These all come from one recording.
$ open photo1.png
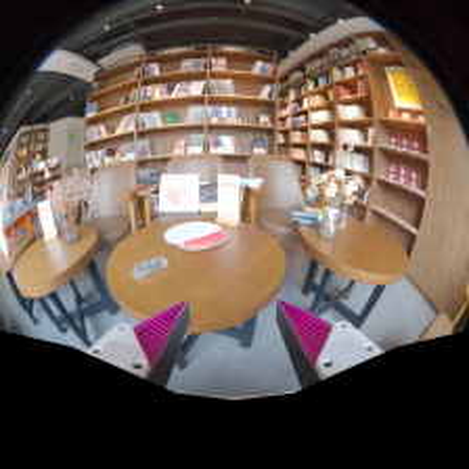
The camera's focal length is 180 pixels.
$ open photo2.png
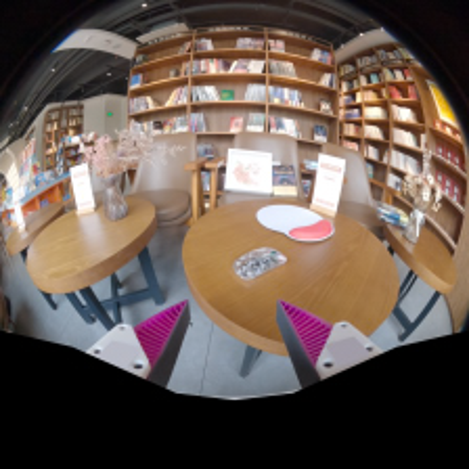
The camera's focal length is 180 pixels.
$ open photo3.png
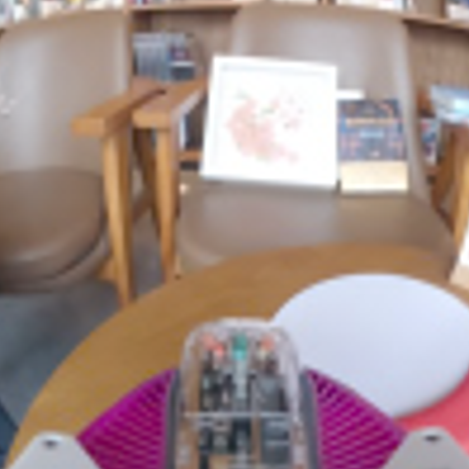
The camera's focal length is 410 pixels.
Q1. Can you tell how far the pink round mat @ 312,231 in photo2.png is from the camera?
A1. 476 mm

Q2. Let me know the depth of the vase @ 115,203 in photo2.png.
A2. 515 mm

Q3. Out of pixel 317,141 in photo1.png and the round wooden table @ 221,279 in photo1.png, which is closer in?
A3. The round wooden table @ 221,279 in photo1.png

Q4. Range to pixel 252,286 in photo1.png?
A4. 455 mm

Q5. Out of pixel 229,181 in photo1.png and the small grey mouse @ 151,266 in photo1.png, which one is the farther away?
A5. Pixel 229,181 in photo1.png

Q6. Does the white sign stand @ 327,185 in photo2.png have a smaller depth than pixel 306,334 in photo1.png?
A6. Nope

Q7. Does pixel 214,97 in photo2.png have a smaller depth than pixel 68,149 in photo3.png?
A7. Nope

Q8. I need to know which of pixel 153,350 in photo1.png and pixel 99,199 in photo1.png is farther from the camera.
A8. Pixel 99,199 in photo1.png

